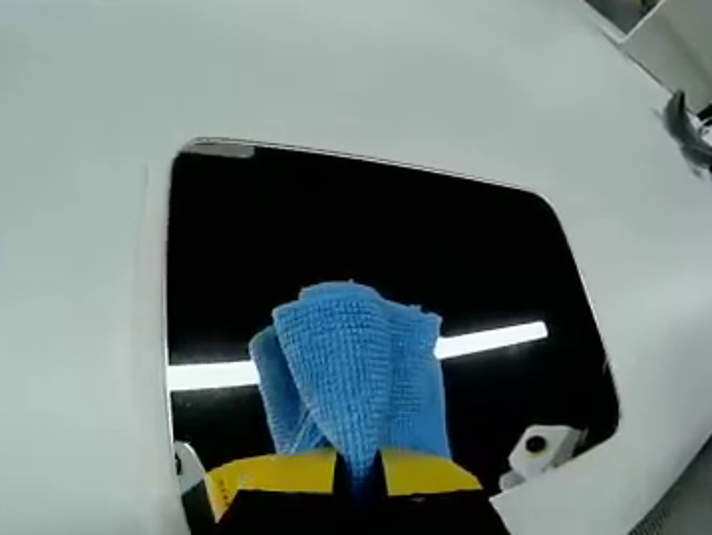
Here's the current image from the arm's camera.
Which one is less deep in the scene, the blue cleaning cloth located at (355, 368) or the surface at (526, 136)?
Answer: The blue cleaning cloth located at (355, 368), by the look of it.
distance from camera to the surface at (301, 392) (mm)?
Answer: Somewhere near 127 millimetres.
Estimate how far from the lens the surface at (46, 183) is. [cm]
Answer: The camera is 13.1 centimetres from the surface at (46, 183).
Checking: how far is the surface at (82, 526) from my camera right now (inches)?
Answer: The surface at (82, 526) sits about 3.5 inches away.
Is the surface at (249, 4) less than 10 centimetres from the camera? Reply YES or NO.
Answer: NO.
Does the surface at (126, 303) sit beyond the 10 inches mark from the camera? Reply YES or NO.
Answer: NO.
